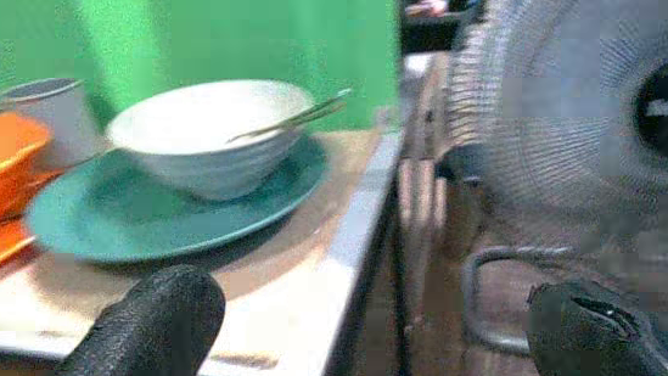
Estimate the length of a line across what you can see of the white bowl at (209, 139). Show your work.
Real span ≈ 13.9 cm
Edge pixels: (110, 139), (297, 139)
Span in pixels = 297 - 110 = 187 px
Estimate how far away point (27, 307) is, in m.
0.323
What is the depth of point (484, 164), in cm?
59.3
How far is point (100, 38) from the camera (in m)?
0.546
